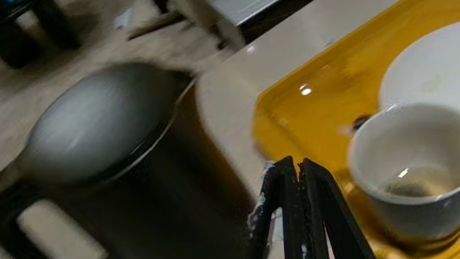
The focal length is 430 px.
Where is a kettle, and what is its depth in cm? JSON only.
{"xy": [120, 159], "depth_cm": 27.0}
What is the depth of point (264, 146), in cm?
45.4
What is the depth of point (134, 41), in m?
2.365
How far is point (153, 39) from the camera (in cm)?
230.8
